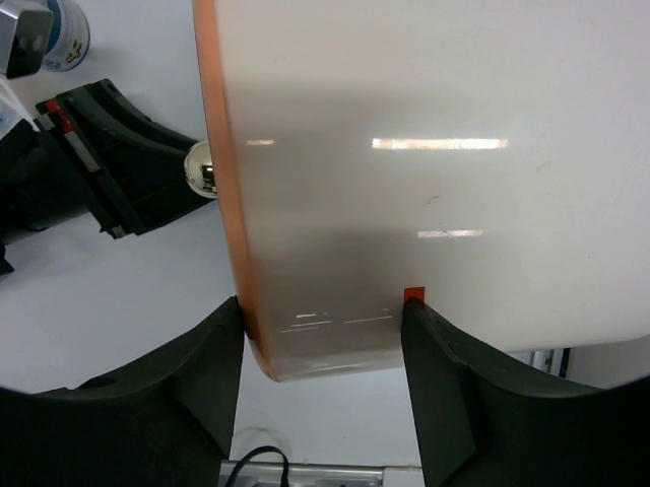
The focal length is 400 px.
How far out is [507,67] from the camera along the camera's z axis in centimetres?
11.6

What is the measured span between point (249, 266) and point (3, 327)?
0.41 metres

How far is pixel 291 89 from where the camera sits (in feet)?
0.36

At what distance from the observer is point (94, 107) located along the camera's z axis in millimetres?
250

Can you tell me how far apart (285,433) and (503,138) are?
0.39 m

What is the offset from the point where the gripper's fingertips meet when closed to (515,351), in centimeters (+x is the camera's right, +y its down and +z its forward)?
(7.6, 1.9, 0.9)

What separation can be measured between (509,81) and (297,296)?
9.1 centimetres

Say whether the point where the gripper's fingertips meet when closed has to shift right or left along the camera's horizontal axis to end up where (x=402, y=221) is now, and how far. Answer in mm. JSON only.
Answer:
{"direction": "right", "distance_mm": 25}

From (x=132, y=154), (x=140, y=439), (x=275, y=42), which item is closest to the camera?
(x=140, y=439)

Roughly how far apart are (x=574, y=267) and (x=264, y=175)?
11.1cm

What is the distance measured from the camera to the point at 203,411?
92 millimetres

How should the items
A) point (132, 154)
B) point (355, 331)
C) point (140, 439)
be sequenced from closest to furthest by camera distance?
point (140, 439) → point (355, 331) → point (132, 154)

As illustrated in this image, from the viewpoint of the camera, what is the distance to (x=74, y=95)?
240 mm

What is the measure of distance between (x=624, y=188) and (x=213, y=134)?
132 millimetres

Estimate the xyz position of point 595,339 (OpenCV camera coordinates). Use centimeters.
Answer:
(10.8, 3.7, 16.2)

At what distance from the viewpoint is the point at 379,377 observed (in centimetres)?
40.8

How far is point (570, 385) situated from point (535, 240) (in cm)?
7.3

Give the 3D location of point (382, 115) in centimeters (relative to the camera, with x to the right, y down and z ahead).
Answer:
(1.4, -3.9, 11.5)

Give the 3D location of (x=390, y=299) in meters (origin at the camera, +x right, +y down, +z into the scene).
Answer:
(0.020, 0.017, 0.134)

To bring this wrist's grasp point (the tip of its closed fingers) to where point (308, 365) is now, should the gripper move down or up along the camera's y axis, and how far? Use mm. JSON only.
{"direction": "down", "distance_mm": 20}

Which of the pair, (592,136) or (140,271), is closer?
(592,136)

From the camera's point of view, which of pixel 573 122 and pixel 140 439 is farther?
pixel 573 122

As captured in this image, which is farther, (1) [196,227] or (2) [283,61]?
(1) [196,227]

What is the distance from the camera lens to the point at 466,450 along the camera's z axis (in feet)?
0.26

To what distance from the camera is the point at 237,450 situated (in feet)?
1.39

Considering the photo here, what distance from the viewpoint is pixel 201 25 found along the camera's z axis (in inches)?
4.21

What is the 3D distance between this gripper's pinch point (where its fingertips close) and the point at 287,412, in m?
0.31
